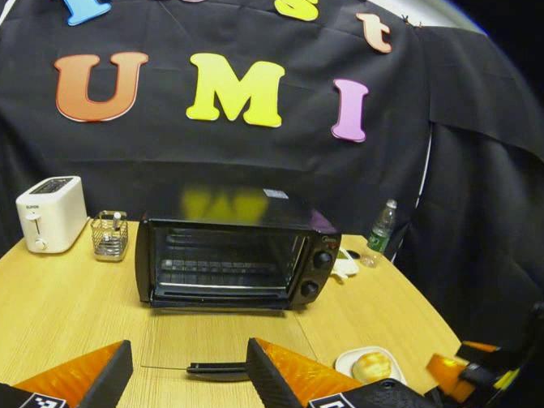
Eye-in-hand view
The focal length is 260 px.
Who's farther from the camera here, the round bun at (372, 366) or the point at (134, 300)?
The point at (134, 300).
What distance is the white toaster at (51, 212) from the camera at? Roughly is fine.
About 38 cm.
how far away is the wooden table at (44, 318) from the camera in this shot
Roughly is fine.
About 25 cm.
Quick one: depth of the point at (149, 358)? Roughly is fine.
About 26 cm.
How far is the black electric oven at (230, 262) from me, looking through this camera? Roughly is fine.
About 46 cm.
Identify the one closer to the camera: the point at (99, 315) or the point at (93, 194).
The point at (99, 315).
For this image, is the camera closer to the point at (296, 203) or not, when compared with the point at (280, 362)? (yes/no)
No.
